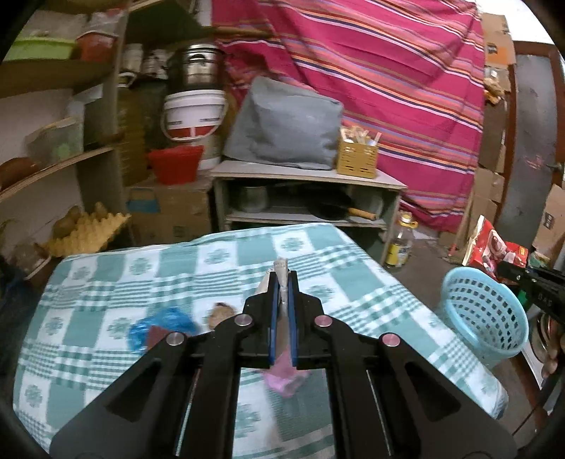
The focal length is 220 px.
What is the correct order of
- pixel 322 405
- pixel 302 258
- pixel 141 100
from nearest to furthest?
pixel 322 405
pixel 302 258
pixel 141 100

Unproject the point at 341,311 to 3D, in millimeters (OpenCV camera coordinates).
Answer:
(90, 131, 305)

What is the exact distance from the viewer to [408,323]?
0.268 meters

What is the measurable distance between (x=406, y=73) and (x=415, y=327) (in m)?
1.296

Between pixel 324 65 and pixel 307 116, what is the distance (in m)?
0.413

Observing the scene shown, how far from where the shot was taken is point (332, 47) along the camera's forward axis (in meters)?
0.825

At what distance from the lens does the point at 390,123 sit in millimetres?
994

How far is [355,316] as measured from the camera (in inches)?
11.53

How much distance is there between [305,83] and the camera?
0.952 m

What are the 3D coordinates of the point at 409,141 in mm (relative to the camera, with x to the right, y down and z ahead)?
(727, -481, 1037)

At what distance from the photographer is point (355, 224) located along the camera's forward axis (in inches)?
35.30

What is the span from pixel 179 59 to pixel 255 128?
495 millimetres

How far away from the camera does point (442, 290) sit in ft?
0.993

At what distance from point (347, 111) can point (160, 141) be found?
0.940m

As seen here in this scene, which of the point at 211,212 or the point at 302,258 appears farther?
the point at 211,212

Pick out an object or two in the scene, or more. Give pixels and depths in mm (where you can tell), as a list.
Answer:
- checked tablecloth [106,282]: 302 mm
- blue plastic bag [162,323]: 214 mm
- basket [484,314]
- bottle [401,243]: 1110 mm

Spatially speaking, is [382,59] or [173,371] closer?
[173,371]

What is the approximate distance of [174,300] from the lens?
30.2cm
